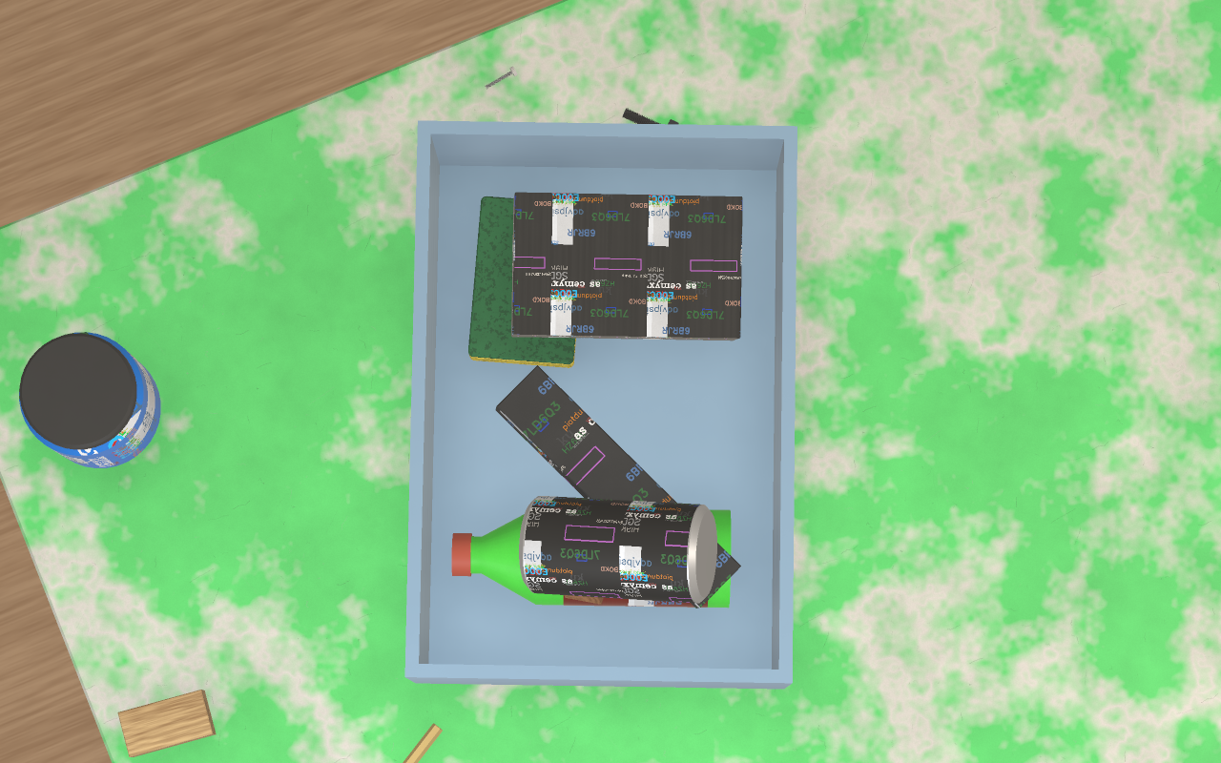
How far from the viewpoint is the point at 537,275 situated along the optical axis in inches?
92.89

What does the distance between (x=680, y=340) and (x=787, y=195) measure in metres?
0.16

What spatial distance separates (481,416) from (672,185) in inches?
8.49

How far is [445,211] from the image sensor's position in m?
2.46

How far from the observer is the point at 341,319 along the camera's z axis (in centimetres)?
245.0

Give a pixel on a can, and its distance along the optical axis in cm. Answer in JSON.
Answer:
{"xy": [618, 548], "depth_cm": 226.5}

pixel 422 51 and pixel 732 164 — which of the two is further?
pixel 422 51

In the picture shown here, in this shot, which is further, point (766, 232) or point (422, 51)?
point (422, 51)

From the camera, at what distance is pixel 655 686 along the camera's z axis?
2.40m

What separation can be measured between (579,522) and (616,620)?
6.40 inches

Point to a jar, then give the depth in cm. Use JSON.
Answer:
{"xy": [90, 400], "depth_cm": 232.7}

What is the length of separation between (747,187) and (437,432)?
11.15 inches

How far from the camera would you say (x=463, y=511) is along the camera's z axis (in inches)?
95.66

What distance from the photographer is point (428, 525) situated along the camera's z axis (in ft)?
7.85

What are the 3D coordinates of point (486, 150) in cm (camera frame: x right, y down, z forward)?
(-8.7, -16.2, 240.0)

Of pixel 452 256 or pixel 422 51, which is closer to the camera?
pixel 452 256

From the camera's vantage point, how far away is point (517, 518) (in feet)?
7.83

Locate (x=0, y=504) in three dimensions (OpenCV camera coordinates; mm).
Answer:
(-573, 115, 3217)

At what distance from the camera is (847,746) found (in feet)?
7.91
